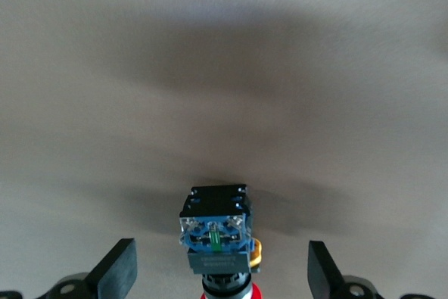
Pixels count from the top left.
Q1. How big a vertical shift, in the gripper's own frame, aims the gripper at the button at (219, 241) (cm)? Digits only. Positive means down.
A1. -1.1

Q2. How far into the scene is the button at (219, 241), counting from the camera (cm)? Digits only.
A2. 14.7

